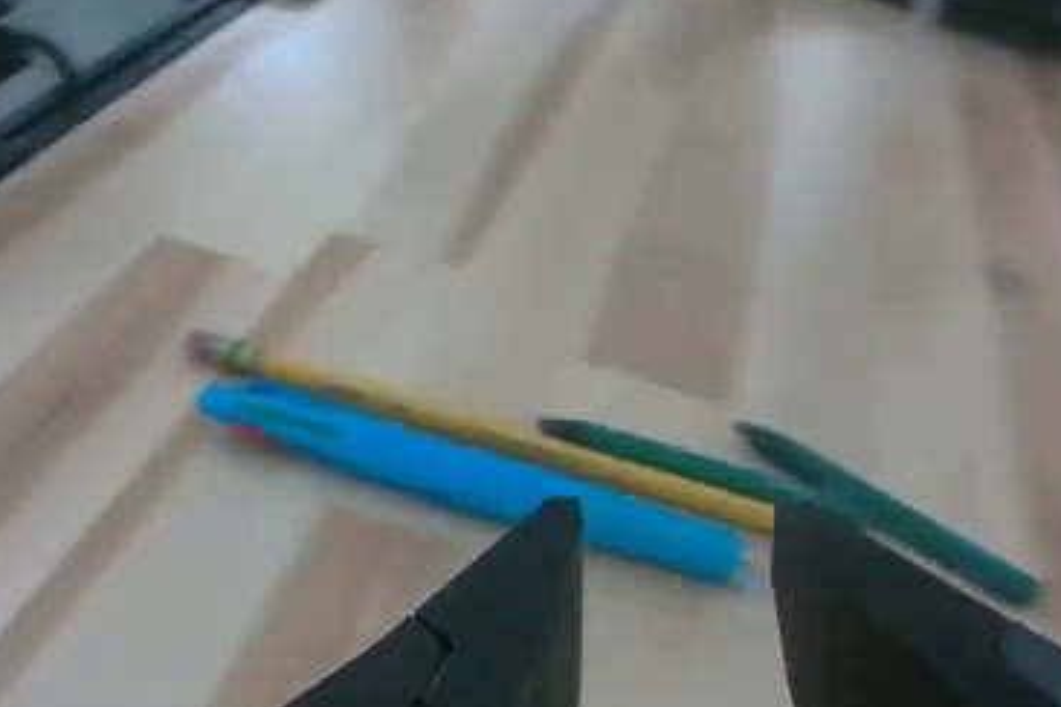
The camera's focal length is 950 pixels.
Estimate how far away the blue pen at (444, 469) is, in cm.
22.6
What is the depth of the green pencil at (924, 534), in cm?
24.2
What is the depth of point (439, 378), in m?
0.26
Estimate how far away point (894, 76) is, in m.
0.49
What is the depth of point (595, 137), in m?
0.38
